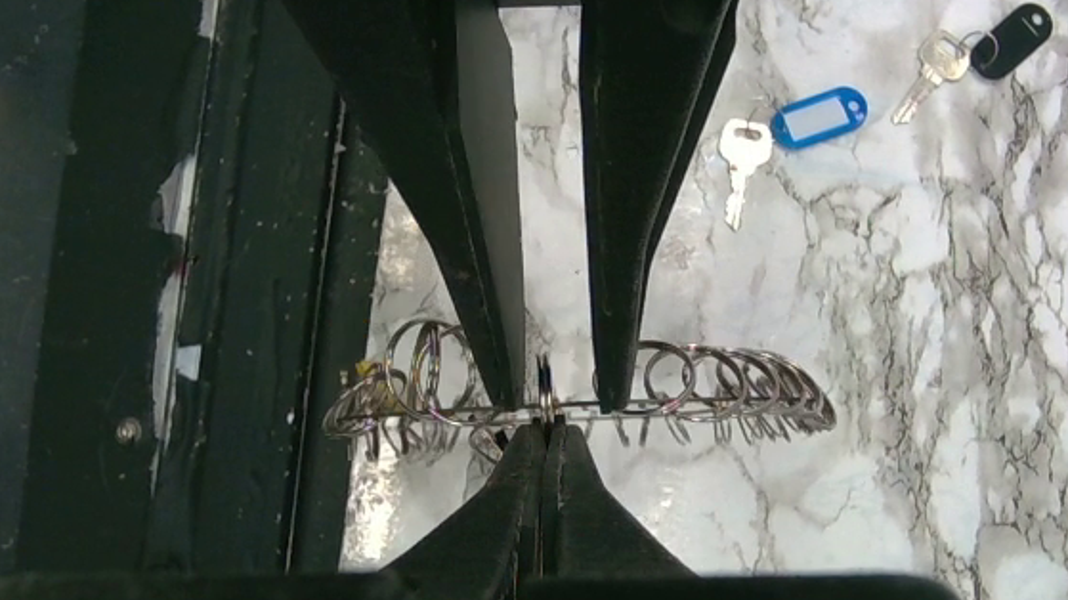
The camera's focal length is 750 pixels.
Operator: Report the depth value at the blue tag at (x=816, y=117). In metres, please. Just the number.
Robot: 0.363
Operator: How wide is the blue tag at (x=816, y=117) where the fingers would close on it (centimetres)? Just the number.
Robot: 2.3
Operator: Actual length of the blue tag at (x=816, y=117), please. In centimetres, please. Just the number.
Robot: 5.0
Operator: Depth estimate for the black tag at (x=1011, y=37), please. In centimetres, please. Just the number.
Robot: 36.6
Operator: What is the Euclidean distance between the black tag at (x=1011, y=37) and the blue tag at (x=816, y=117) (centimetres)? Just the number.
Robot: 10.6
